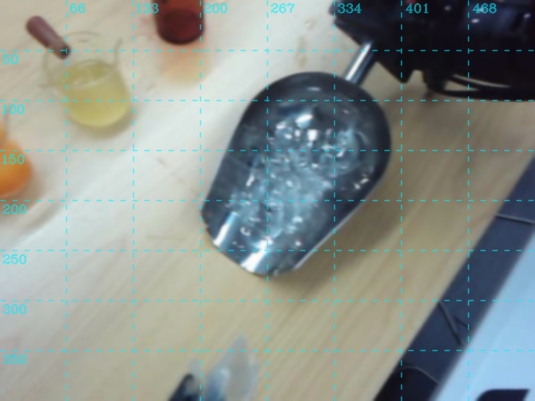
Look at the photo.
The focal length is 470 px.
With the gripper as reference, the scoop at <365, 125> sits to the right.
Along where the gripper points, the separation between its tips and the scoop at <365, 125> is 28.9 cm.
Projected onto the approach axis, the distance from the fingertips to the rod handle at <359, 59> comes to 33.7 cm.
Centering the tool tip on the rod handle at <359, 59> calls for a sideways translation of 10.1 cm to the right.
